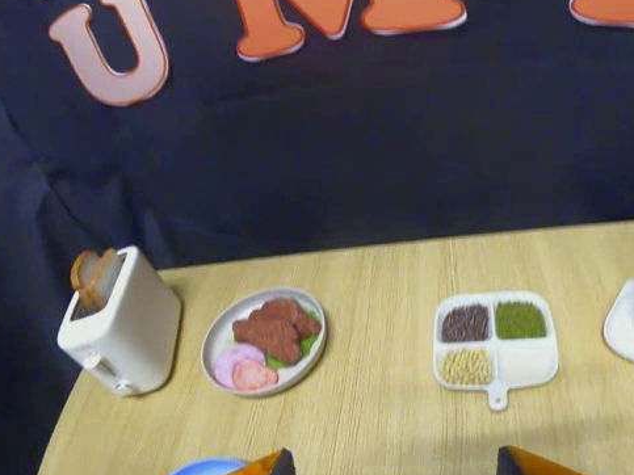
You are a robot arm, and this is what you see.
Any idea how far the spot at column 206, row 395 is from the toaster at pixel column 120, row 322?
Answer: Approximately 174 mm
Depth comparison between the toaster at pixel column 120, row 322 and the worktop at pixel column 385, row 424: which is farther?
Answer: The toaster
the camera and the divided dish at pixel column 498, row 340 less than 600 mm apart? True or false?
Answer: True
Please report the distance between the lens and the spot at column 536, row 37.
Answer: Approximately 479 mm
depth of the spot at column 362, row 45
Answer: Approximately 567 mm
